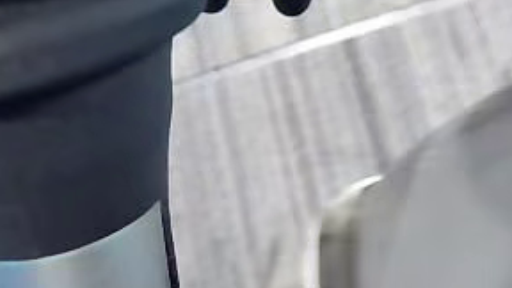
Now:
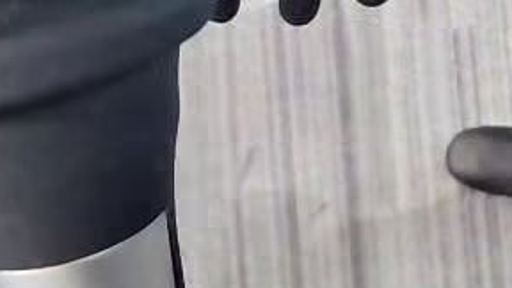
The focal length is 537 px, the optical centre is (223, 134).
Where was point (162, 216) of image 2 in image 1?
on the gripper
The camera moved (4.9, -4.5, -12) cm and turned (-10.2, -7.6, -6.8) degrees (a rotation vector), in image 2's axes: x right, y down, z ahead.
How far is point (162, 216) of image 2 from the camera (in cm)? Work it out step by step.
In image 1: it moves with the camera, so can't triangulate
Depth by eye ~ 6.3 cm
